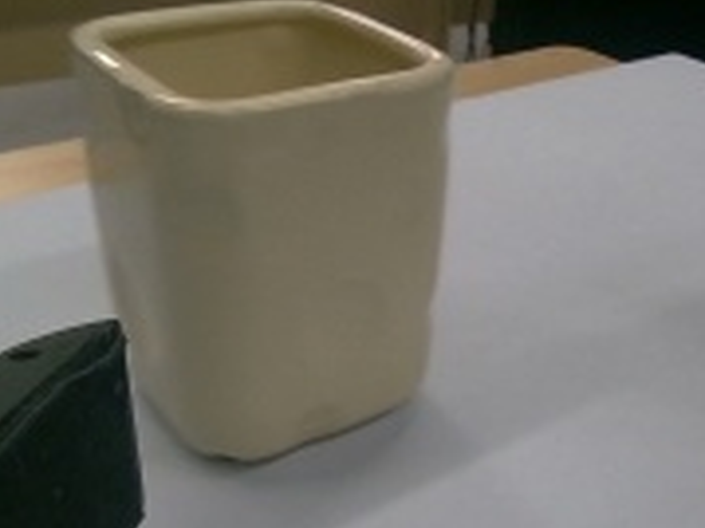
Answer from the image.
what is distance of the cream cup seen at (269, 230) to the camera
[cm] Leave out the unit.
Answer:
20.6
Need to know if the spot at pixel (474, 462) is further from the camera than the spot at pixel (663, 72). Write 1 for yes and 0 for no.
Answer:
0
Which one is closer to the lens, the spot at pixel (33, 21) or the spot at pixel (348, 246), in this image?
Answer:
spot at pixel (348, 246)
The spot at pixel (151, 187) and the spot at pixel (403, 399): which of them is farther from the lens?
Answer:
spot at pixel (403, 399)
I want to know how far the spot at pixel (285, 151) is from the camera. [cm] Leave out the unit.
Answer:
19.8
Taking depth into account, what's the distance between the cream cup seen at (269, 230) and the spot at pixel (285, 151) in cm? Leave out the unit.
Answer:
1.9
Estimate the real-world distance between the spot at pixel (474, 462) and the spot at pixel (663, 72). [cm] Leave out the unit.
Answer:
41.6
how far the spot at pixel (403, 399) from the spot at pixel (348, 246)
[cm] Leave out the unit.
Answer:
6.7
